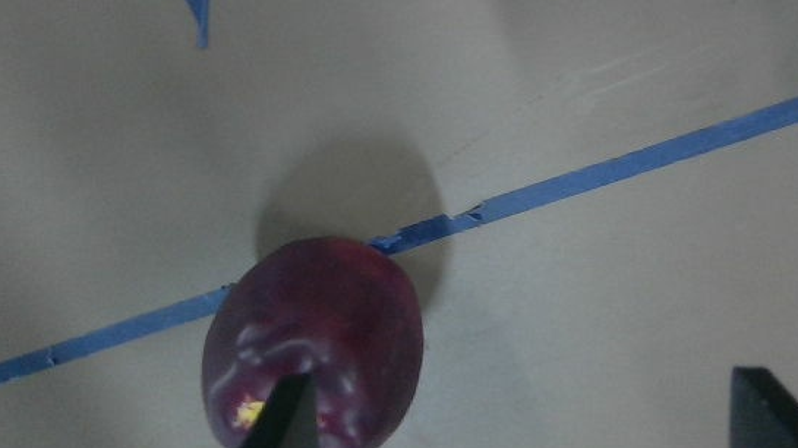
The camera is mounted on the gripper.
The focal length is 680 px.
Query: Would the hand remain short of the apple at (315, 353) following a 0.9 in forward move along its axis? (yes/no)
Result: Yes.
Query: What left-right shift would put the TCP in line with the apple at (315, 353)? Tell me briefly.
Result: Roughly 2.4 in to the left for the apple at (315, 353).
